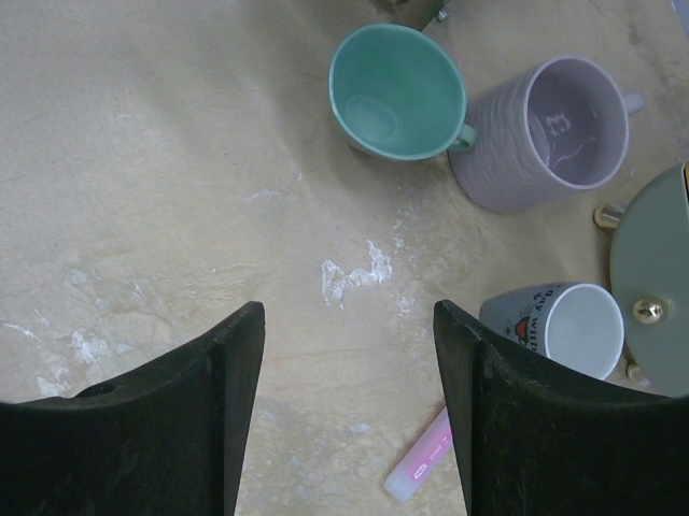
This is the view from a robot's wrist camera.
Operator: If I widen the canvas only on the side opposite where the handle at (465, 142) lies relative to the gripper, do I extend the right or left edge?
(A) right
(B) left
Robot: B
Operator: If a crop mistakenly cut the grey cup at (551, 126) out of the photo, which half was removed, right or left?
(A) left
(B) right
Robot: B
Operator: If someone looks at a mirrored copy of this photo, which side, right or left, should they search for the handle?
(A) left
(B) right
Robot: A
